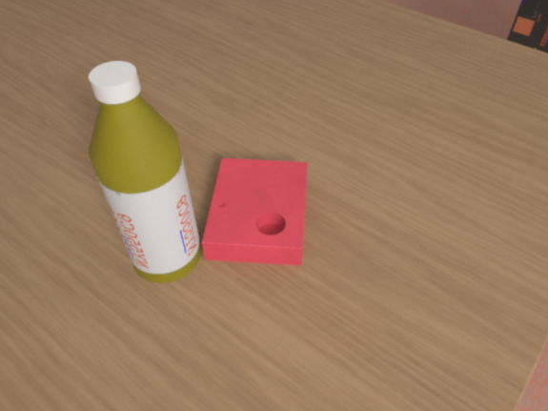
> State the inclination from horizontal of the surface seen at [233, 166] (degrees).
0°
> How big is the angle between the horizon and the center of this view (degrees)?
48°
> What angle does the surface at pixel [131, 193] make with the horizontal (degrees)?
89°
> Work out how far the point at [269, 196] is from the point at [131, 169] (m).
0.17 meters
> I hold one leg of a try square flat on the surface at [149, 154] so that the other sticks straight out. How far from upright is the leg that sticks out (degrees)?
64°
